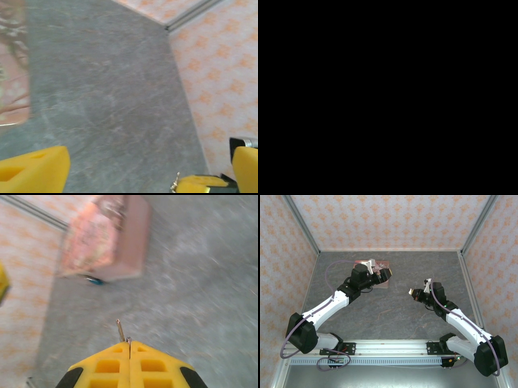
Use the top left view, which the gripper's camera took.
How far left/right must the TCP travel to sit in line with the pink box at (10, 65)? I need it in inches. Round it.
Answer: 6 in to the left
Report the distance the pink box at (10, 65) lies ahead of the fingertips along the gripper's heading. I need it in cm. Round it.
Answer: approx. 13 cm
